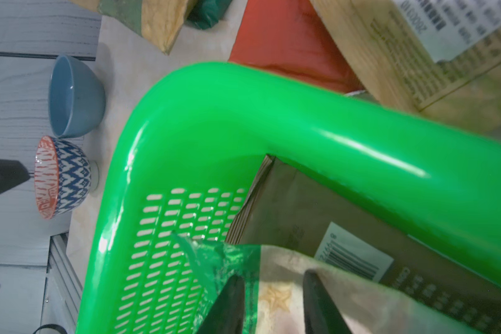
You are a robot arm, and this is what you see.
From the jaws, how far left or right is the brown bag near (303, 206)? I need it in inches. 0.6 in to the right
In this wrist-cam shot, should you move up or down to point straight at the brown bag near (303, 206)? up
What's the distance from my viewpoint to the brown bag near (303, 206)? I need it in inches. 4.3 in
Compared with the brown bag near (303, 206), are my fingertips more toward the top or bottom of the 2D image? bottom
